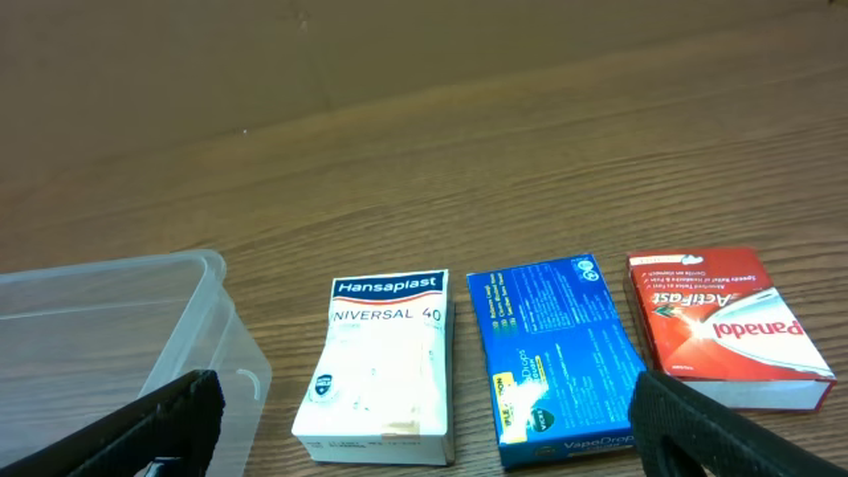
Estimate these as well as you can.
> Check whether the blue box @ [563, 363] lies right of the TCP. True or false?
True.
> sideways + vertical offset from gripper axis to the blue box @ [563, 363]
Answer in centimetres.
right 7.2; down 7.8
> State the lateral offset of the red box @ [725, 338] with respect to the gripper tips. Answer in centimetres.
right 15.2
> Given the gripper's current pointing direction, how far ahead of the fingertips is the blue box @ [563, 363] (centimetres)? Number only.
10.0
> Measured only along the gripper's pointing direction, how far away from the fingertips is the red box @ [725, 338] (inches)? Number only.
4.0
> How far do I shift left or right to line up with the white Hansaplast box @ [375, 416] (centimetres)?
left 2.2
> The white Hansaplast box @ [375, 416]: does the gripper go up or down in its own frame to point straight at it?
down
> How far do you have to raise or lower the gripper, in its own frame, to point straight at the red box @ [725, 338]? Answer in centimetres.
down 6.4
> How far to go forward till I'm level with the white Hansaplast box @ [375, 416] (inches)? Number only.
3.2
